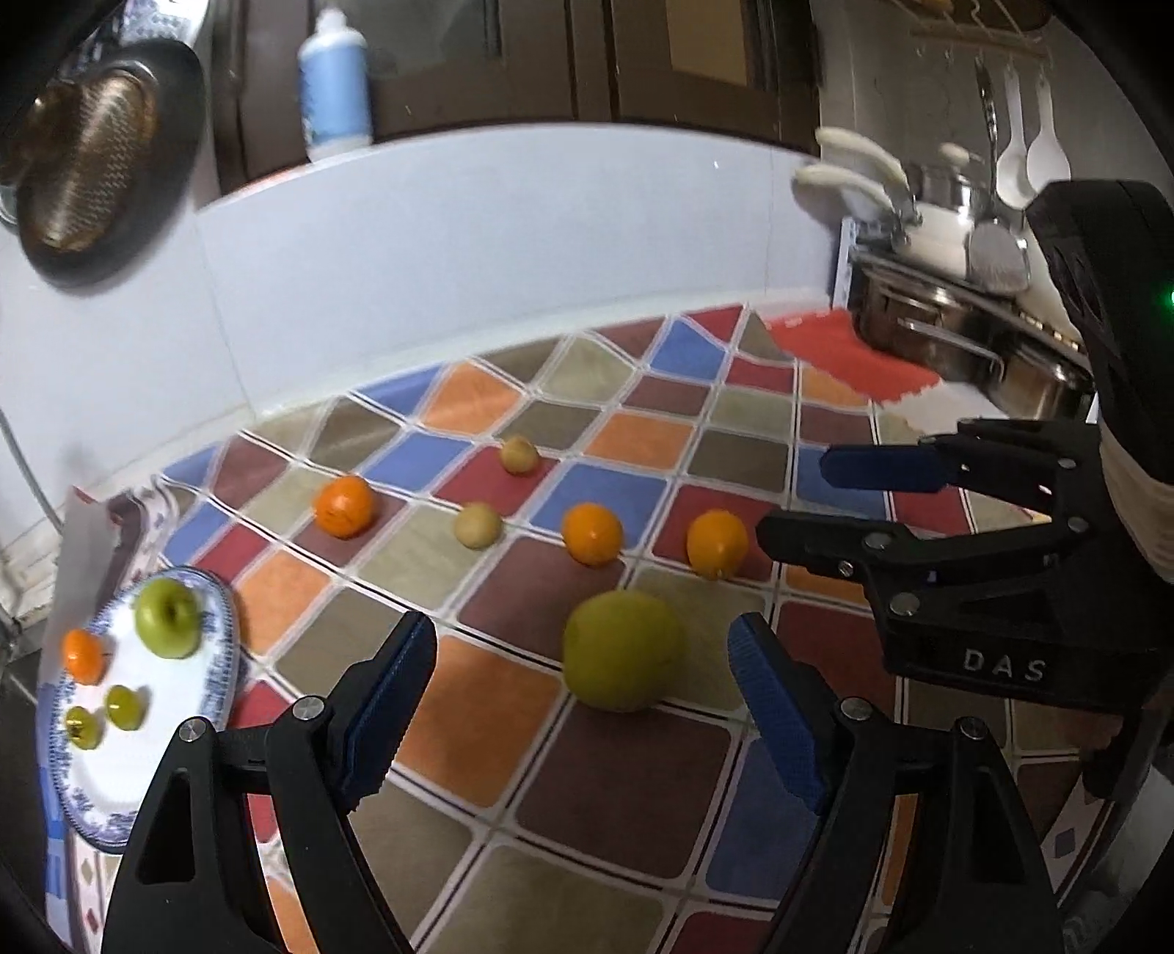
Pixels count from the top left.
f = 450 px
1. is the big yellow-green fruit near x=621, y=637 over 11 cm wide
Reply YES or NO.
NO.
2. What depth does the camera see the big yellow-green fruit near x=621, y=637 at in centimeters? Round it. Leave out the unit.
16
